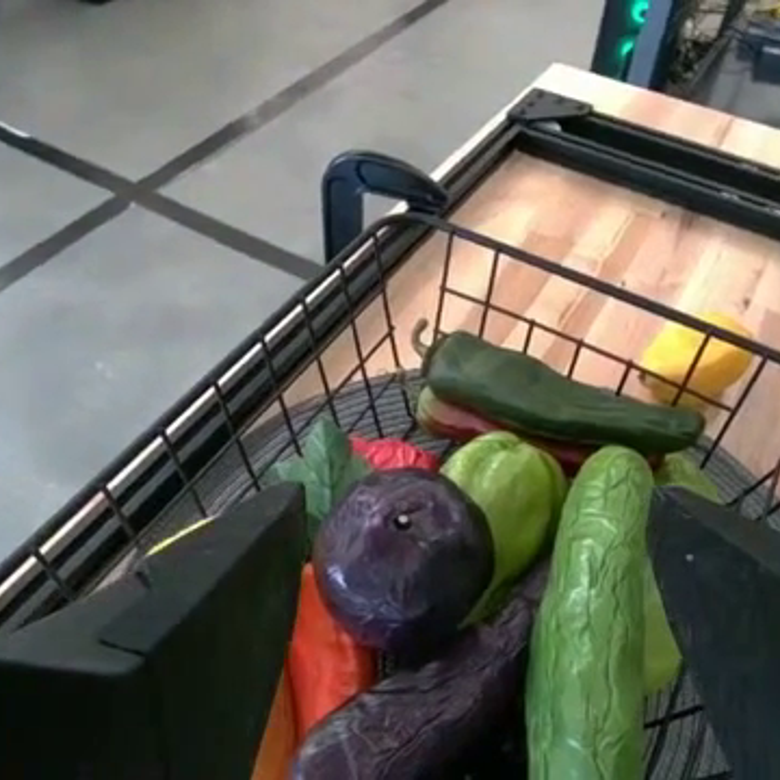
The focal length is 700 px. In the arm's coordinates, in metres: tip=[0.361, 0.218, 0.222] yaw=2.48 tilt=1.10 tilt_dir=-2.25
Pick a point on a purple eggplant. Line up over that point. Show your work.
Purple eggplant: pixel (404, 549)
Going straight down, the gripper lands: below the image
Error right in the image ≈ -0.014 m
Error up in the image ≈ 0.067 m
Image right, in the arm's axes = (cos(yaw), sin(yaw)) = (cos(2.48), sin(2.48)) = (-0.789, 0.614)
Image up, in the arm's axes = (-sin(yaw), cos(yaw)) = (-0.614, -0.789)
Move = error right * image right + error up * image up = -0.014 * (-0.789, 0.614) + 0.067 * (-0.614, -0.789) = (-0.030, -0.061) m
New position = tip + move = (0.361, 0.218) + (-0.030, -0.061) = (0.331, 0.157) m
Length of the move = sqrt((-0.030)^2 + (-0.061)^2) = 0.068 m
Already lined up (within 0.02 m)? 0.068 >= 0.02, so no
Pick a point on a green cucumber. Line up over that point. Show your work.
Green cucumber: pixel (590, 596)
Going straight down, the gripper lands: below the image
Error right in the image ≈ 0.049 m
Error up in the image ≈ 0.051 m
Image right, in the arm's axes = (cos(yaw), sin(yaw)) = (cos(2.48), sin(2.48)) = (-0.789, 0.614)
Image up, in the arm's axes = (-sin(yaw), cos(yaw)) = (-0.614, -0.789)
Move = error right * image right + error up * image up = 0.049 * (-0.789, 0.614) + 0.051 * (-0.614, -0.789) = (-0.070, -0.010) m
New position = tip + move = (0.361, 0.218) + (-0.070, -0.010) = (0.291, 0.208) m
Length of the move = sqrt((-0.070)^2 + (-0.010)^2) = 0.071 m
Already lined up (within 0.02 m)? 0.071 >= 0.02, so no
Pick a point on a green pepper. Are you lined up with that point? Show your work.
Green pepper: pixel (549, 391)
Going straight down, the gripper lands: below the image
Error right in the image ≈ 0.050 m
Error up in the image ≈ 0.159 m
Image right, in the arm's axes = (cos(yaw), sin(yaw)) = (cos(2.48), sin(2.48)) = (-0.789, 0.614)
Image up, in the arm's axes = (-sin(yaw), cos(yaw)) = (-0.614, -0.789)
Move = error right * image right + error up * image up = 0.050 * (-0.789, 0.614) + 0.159 * (-0.614, -0.789) = (-0.137, -0.095) m
New position = tip + move = (0.361, 0.218) + (-0.137, -0.095) = (0.224, 0.123) m
Length of the move = sqrt((-0.137)^2 + (-0.095)^2) = 0.167 m
Lined up (within 0.02 m)? 0.167 >= 0.02, so no
